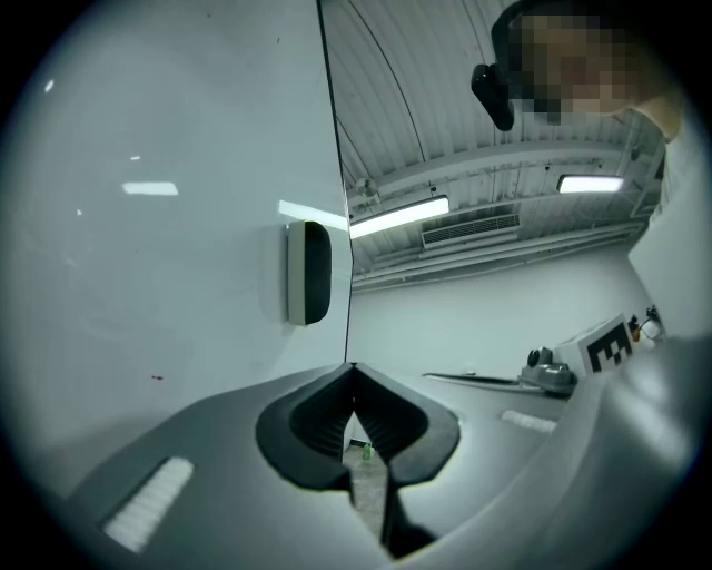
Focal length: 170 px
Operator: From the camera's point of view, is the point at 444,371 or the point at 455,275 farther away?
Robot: The point at 455,275.
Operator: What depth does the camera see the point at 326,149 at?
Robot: Depth: 0.28 meters.
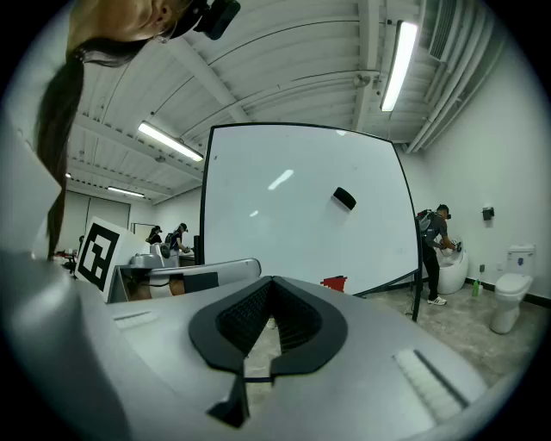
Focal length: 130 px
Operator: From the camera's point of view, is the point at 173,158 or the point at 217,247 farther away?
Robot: The point at 173,158.
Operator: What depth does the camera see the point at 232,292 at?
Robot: Depth: 0.08 meters.
